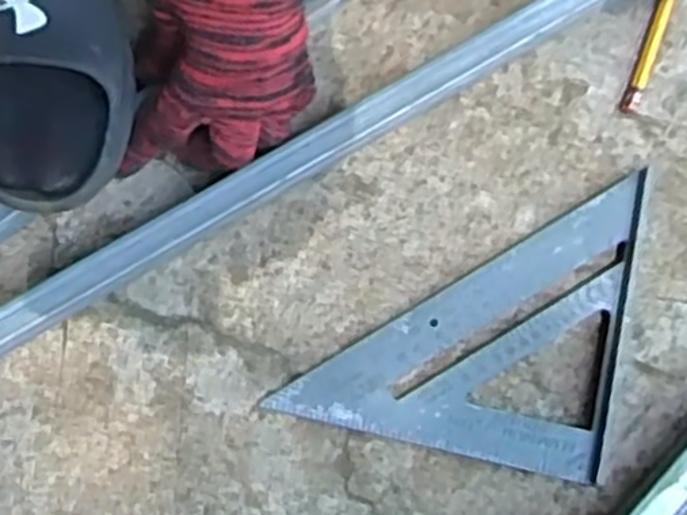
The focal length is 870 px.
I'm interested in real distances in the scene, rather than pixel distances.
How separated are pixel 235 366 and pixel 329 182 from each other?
119 mm

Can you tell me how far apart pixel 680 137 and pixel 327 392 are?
0.838 ft

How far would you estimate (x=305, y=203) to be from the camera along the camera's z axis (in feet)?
1.643

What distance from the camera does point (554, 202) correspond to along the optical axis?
51.9 centimetres

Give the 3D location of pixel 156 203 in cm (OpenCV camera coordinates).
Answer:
(-10.8, -3.0, 49.3)

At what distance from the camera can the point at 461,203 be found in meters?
0.511

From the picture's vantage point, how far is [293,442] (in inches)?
18.19

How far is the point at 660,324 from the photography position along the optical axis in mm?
505

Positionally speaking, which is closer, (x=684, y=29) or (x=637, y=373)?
(x=637, y=373)

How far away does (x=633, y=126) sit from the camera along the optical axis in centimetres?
53.6

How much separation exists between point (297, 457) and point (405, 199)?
15.9 cm

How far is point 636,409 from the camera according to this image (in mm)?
491

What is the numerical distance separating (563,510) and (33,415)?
28.8 cm

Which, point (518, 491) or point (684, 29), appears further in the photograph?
point (684, 29)

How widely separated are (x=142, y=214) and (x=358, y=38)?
0.166 metres

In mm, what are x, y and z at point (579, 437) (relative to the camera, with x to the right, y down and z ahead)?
(123, 96, 472)

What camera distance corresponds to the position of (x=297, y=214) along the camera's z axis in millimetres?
499

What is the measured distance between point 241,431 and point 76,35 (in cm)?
22.3

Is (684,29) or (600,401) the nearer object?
(600,401)

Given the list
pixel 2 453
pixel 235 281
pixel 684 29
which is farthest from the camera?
pixel 684 29

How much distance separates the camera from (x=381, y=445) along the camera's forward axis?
46.7 cm

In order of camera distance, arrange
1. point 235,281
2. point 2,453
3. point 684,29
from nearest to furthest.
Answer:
point 2,453
point 235,281
point 684,29

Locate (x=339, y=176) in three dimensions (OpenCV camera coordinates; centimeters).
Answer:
(-0.4, -4.5, 50.8)
